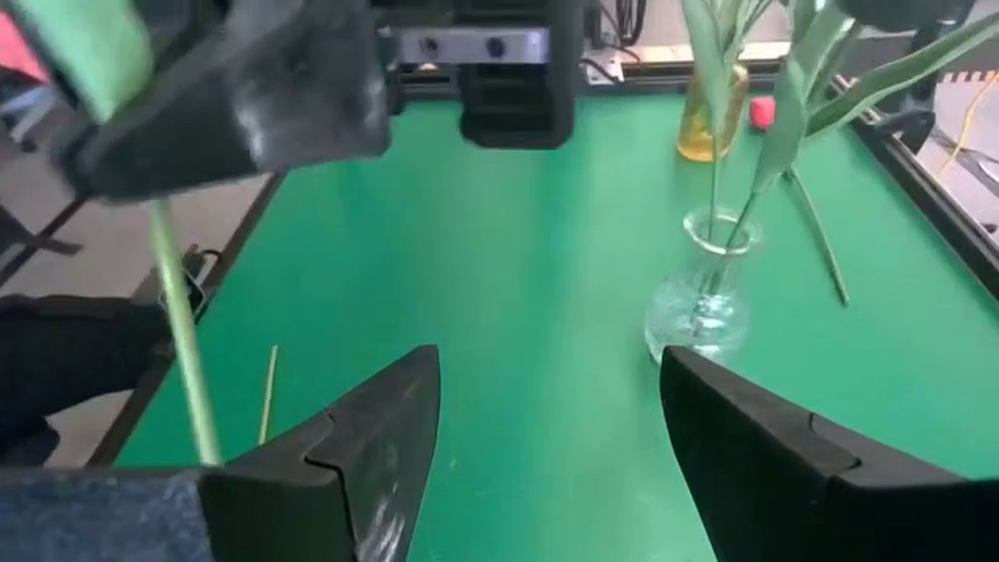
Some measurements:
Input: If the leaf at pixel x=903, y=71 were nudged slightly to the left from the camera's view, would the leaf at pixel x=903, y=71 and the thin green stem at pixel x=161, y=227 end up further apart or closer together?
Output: Closer together
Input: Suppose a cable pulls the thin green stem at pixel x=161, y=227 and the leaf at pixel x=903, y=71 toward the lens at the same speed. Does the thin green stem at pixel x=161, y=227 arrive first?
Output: Yes
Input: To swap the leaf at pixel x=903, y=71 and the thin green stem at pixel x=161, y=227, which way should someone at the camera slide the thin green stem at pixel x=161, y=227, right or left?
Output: Right
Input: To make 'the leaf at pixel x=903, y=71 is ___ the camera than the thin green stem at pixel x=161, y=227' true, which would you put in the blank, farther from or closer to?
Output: Farther from
